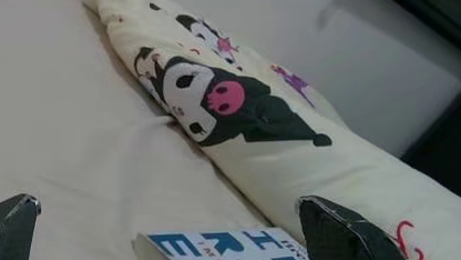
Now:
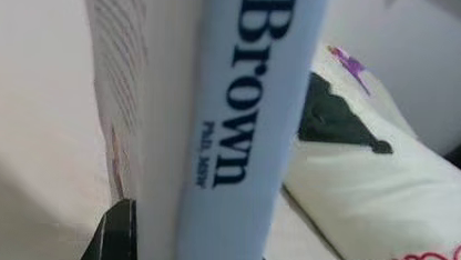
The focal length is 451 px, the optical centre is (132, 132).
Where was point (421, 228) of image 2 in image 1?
[365, 209]
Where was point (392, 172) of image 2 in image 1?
[334, 162]
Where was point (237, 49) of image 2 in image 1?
moved
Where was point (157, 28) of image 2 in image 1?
moved
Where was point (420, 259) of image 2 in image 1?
hidden
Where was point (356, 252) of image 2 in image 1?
hidden
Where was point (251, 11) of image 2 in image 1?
moved
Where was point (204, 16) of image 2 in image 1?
moved
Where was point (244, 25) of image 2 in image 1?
moved
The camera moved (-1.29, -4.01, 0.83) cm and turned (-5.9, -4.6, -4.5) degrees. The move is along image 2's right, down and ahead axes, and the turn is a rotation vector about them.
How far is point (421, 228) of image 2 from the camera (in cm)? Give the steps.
In image 1: (365, 209)
Lens distortion: small
With the camera's turn undone = (365, 209) rotated by (5.9, 4.6, 4.5) degrees = (404, 184)
Disparity in y = 184 − 228 = -44 px
Pixels from centre = 184 − 132 = 52 px
Depth = (focal length × move down − pixels from centre × move ahead) / disparity = (451 × (-4.01) − 52 × 0.83) / (-44) = (-1808.51 − 43.16) / (-44) = -1851.67 / (-44) = 42.1 cm
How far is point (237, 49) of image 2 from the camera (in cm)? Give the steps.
In image 1: it moved, so can't triangulate
Depth by eye ≈ 4.6 cm
